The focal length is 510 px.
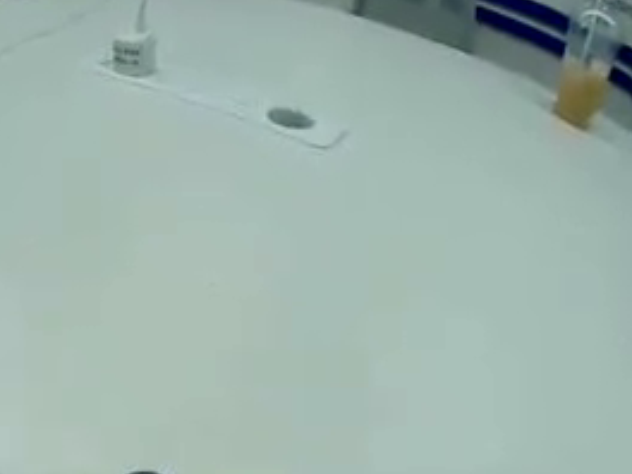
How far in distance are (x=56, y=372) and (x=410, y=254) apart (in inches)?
8.35

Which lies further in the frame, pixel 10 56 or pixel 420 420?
pixel 10 56

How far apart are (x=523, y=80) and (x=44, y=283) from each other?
849 mm

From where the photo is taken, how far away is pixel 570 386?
9.92 inches

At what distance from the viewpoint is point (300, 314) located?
24.7 centimetres

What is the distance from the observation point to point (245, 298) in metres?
0.246

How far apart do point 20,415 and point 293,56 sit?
534mm

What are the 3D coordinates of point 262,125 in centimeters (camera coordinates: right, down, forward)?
(-4.2, -9.2, 41.1)

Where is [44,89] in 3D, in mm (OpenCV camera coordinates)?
(-241, -140, 400)

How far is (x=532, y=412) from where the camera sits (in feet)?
0.757

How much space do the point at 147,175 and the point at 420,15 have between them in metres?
1.544

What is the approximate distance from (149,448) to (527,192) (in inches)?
15.23

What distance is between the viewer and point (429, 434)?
207 mm

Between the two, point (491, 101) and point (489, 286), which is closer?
point (489, 286)

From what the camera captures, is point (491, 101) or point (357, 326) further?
point (491, 101)

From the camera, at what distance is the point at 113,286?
0.230 m

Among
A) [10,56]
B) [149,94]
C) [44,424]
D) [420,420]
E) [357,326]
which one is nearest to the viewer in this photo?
[44,424]

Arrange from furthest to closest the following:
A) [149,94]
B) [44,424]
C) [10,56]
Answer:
1. [10,56]
2. [149,94]
3. [44,424]

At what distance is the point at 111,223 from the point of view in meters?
0.267

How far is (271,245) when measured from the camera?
0.285 metres

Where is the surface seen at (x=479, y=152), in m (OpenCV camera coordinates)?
(0.167, -0.081, 0.479)

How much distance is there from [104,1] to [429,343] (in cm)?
77.7

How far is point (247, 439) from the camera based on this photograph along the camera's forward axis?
7.25 inches
